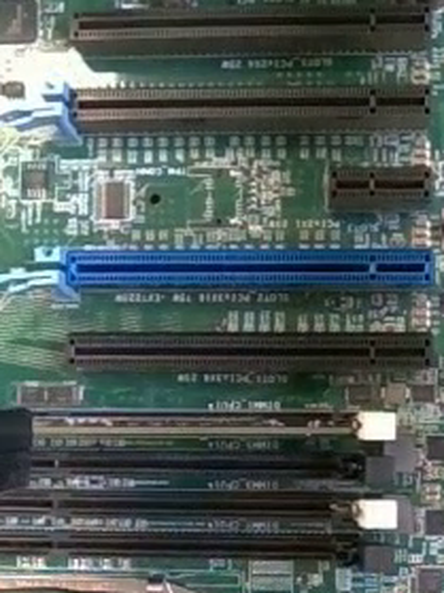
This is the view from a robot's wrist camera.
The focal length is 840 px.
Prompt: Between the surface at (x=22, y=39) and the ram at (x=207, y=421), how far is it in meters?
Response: 0.111 meters.

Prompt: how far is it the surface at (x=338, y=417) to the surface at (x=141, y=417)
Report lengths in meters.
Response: 0.050 meters.

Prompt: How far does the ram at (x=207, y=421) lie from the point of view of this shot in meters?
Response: 0.211 meters.

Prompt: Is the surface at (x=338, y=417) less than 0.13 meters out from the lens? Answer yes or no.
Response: No.

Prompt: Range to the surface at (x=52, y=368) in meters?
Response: 0.218 meters.

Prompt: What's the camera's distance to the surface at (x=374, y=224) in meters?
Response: 0.215 meters.

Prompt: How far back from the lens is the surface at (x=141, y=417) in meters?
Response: 0.213 meters.

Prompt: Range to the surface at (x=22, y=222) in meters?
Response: 0.223 meters.

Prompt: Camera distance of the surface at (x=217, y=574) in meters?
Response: 0.207 meters.

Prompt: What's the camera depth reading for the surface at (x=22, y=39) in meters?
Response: 0.229 meters.

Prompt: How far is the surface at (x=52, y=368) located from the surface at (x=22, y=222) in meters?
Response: 0.039 meters.

